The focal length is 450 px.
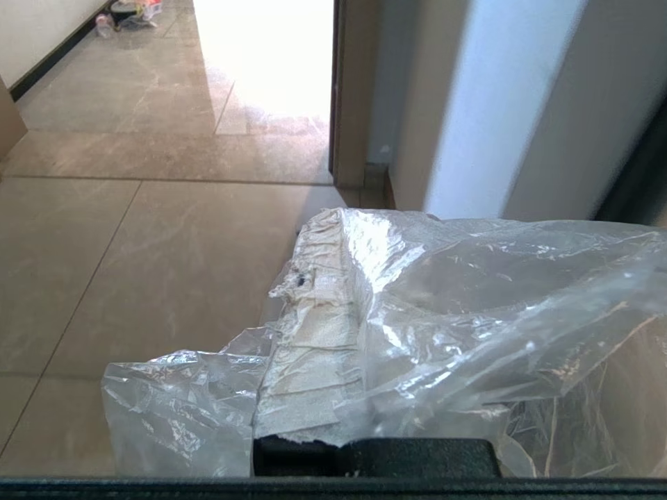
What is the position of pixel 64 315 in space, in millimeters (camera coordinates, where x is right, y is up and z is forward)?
(-568, -138, 913)

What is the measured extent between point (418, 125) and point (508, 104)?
43.0cm

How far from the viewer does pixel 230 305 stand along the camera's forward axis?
3.120 feet

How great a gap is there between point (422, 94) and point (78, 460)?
87.3 cm

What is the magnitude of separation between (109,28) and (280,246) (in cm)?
162.5

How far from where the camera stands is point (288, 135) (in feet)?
4.723

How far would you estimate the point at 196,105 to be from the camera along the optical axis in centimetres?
156.6

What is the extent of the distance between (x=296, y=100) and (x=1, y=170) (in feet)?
3.150

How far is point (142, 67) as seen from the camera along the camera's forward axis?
178.0cm

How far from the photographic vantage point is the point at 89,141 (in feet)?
4.540

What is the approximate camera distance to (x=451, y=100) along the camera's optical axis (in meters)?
0.661

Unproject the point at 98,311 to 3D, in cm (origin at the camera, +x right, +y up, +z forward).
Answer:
(-50.0, -13.1, 92.6)

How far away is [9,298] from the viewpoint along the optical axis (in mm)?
939

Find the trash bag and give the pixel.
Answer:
(488,305)

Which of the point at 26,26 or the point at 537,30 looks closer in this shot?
the point at 537,30

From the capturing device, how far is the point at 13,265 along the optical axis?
100.5cm

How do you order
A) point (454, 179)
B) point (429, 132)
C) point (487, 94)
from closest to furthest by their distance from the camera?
point (487, 94), point (454, 179), point (429, 132)

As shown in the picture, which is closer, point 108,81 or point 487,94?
point 487,94
